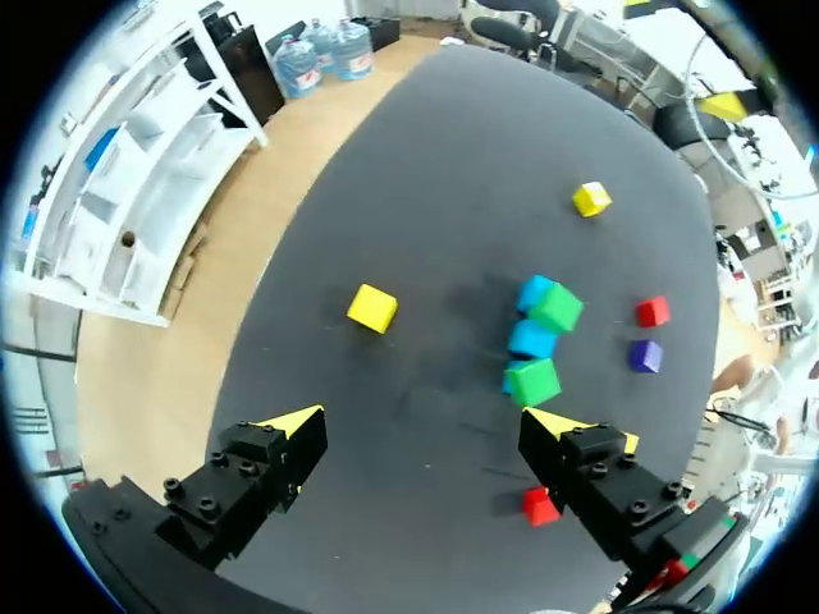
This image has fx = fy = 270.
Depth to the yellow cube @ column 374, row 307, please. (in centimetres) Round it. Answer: It's roughly 22cm from the lens.
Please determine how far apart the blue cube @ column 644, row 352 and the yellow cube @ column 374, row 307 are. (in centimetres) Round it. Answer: My estimate is 29cm.
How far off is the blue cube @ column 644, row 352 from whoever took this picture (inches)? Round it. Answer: I'd say 9in.
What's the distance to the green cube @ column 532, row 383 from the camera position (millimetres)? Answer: Roughly 183mm.
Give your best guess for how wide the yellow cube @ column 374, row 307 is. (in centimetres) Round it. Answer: Looks like 4cm.
